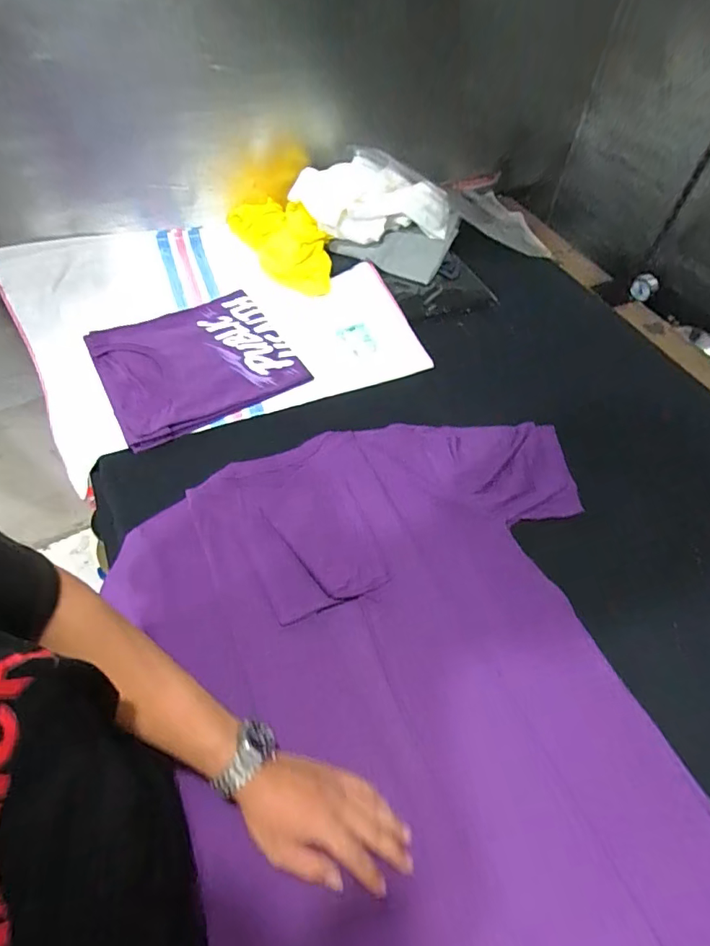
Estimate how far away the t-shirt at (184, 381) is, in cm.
86.6
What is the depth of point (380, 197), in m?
0.94
